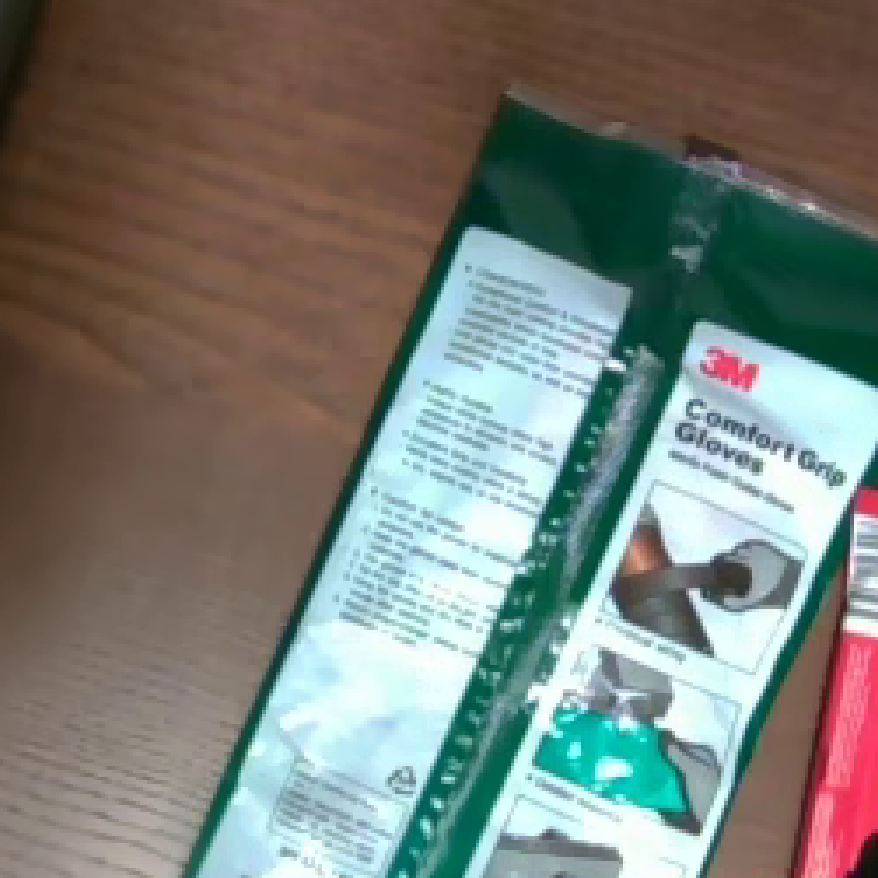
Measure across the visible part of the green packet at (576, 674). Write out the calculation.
Real span ≈ 13.3 cm
Opposite edges: (312, 565), (749, 746)
Span in pixels = √((749 − 312)² + (746 − 565)²) = 473 px
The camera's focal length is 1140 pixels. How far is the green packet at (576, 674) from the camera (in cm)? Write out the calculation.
Distance from the camera = focal length × real span ÷ span in pixels = 1140 × 13.3 ÷ 473 = 32.1 cm
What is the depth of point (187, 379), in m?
0.339
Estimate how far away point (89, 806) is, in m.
0.342
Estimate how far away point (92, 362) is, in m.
0.342
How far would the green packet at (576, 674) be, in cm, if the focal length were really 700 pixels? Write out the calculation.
Distance from the camera = focal length × real span ÷ span in pixels = 700 × 13.3 ÷ 473 = 19.7 cm
